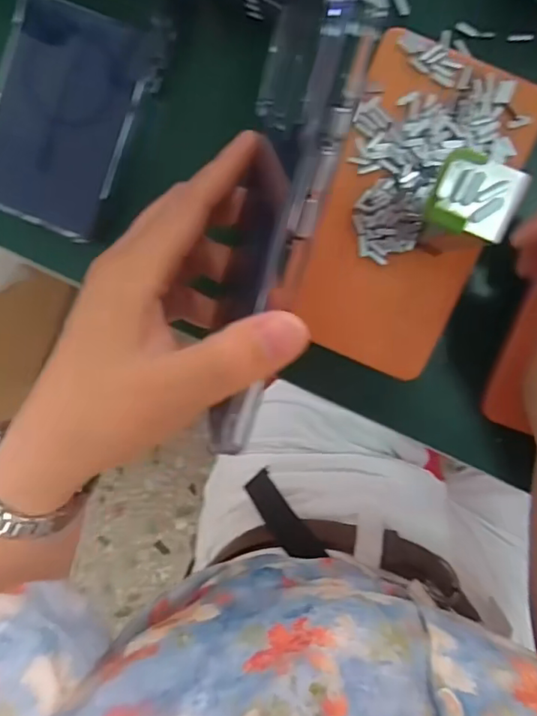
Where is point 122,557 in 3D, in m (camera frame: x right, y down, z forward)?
(-0.304, 0.416, 1.154)

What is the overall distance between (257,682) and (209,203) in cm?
18.3

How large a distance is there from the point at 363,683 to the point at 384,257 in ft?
0.676

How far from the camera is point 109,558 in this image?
1156 millimetres

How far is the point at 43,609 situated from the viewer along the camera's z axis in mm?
232

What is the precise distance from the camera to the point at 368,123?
0.961 ft

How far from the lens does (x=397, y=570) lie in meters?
0.385

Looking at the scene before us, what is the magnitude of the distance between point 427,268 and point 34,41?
0.251m

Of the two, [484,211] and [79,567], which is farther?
[79,567]

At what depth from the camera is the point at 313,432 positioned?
508 millimetres

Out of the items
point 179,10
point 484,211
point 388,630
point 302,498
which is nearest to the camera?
point 484,211

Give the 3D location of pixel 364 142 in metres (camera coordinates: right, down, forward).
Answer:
(0.053, -0.120, 0.295)

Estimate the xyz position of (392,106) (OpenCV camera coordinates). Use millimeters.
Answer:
(68, -137, 290)

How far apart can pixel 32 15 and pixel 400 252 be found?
0.241m

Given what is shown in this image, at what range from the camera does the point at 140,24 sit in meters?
0.295

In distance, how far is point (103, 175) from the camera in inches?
12.21

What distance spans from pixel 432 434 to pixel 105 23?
0.999 ft

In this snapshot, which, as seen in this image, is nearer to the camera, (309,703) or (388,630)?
(309,703)

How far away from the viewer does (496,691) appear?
229 millimetres

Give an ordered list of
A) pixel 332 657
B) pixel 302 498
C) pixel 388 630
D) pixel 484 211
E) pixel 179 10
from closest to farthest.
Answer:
pixel 484 211
pixel 332 657
pixel 388 630
pixel 179 10
pixel 302 498

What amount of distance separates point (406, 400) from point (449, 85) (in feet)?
0.598

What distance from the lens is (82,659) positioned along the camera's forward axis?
23.0 centimetres

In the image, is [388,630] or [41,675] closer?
[41,675]
